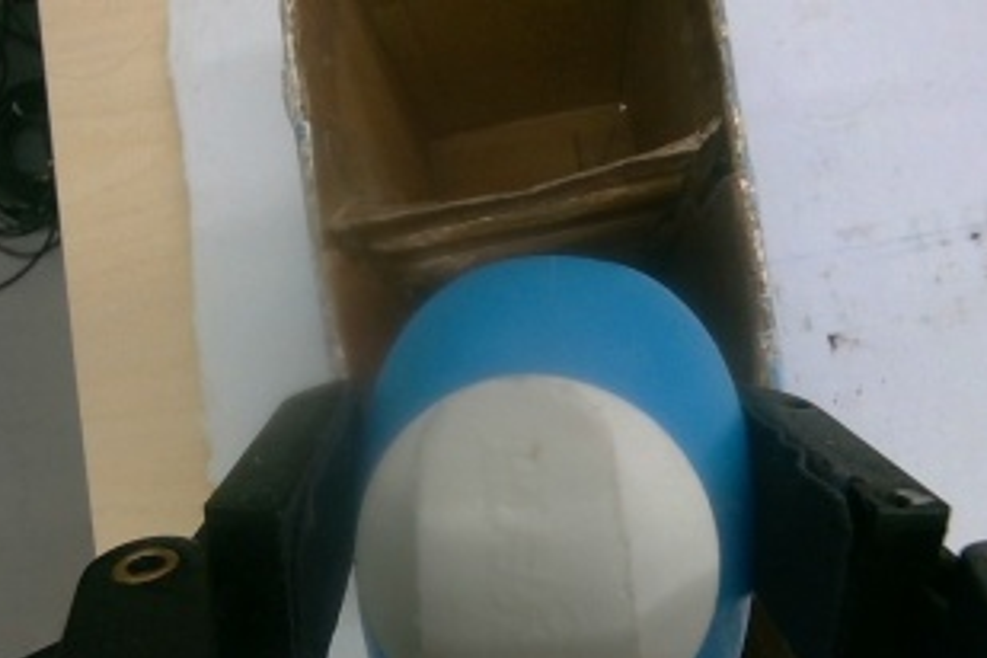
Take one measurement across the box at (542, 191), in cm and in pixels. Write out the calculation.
Actual size ≈ 10.6 cm
Opposite edges: (308, 191), (749, 191)
Size in the image = 749 - 308 = 441 px
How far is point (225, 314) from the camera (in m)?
0.35
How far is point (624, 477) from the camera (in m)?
0.07
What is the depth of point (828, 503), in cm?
7.5
